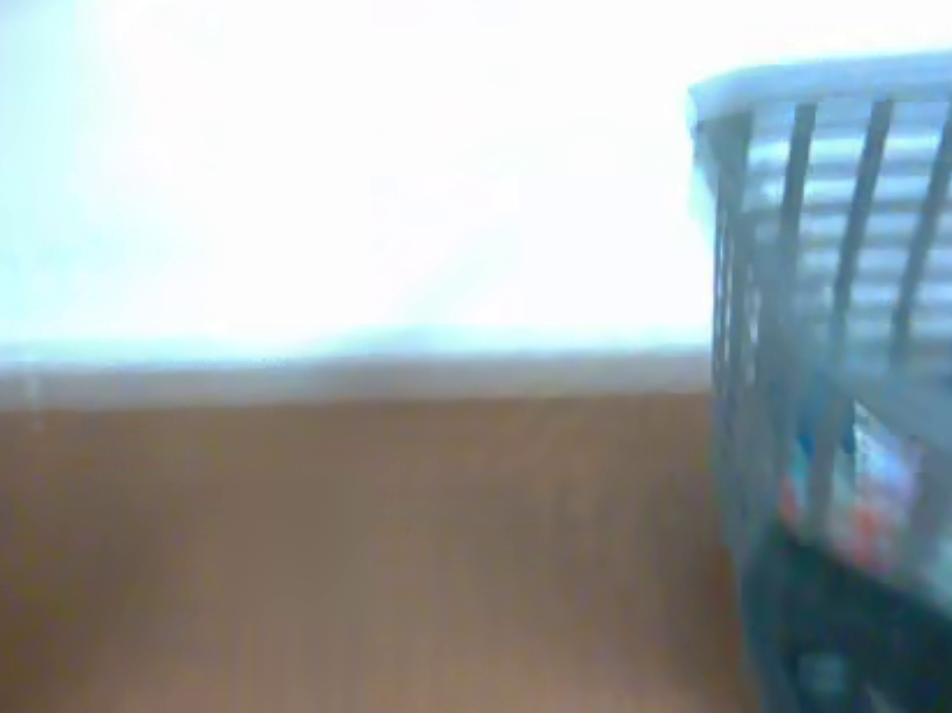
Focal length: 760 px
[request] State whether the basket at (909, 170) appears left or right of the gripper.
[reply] right
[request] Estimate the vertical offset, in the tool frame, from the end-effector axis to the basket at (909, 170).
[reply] down by 4.4 cm
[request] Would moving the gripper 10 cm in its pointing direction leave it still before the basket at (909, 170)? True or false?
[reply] true
